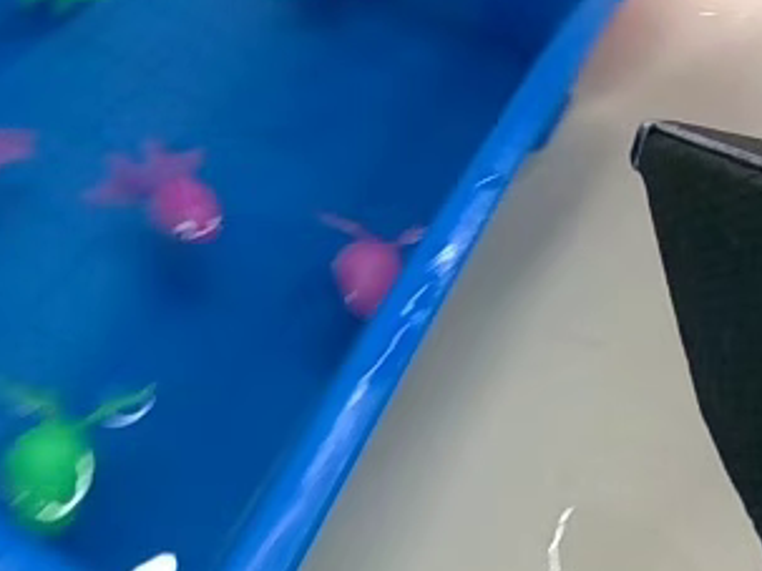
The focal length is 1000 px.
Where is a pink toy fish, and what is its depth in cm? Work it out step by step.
Position in the image: (182, 205)
Opposite edges: (109, 162), (221, 208)
Size in pixels = sqrt((221 - 109)^2 + (208 - 162)^2) = 121 px
True size ≈ 3.7 cm
Distance = focal length * true size / size in pixels = 1000 * 3.7 / 121 = 30.6 cm
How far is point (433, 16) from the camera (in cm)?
36.8
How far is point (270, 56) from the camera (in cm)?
35.5
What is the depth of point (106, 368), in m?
0.239
